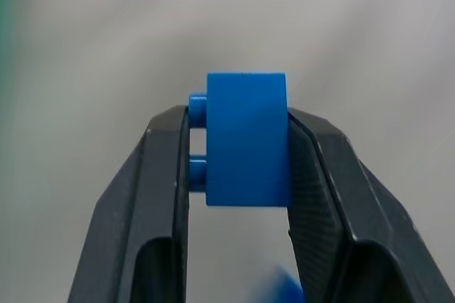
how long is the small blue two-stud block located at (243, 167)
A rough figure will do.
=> About 3 centimetres
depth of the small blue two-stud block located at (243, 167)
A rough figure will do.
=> About 9 centimetres
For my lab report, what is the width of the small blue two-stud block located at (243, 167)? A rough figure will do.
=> About 2 centimetres
